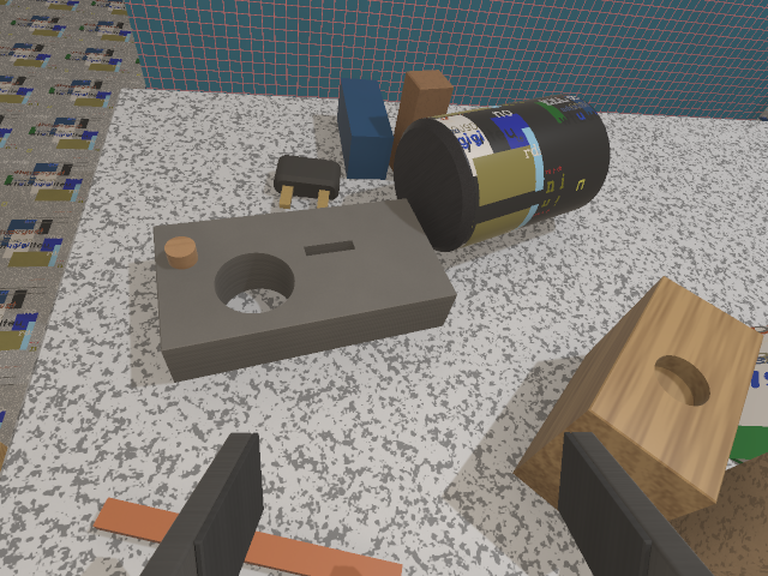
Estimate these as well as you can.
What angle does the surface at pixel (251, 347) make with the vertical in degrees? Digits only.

0

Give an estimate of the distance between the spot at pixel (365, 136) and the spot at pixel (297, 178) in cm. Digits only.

5.0

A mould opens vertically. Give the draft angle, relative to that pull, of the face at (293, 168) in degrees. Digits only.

90

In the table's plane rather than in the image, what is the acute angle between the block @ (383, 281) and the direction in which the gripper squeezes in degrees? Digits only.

19

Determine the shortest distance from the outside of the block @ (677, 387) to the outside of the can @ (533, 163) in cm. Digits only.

7.4

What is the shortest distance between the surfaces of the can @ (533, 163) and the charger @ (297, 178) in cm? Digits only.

3.4

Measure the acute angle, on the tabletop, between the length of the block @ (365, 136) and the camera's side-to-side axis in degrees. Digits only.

81

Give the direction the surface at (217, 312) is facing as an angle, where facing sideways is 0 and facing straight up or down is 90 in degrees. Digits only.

90

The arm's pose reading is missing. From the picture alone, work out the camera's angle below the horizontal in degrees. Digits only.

50

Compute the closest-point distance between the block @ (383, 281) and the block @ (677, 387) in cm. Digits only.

6.7

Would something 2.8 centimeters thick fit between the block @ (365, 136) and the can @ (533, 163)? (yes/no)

No

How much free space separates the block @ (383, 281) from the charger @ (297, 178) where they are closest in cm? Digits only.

1.7

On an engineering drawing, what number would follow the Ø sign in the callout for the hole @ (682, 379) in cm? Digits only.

2.0

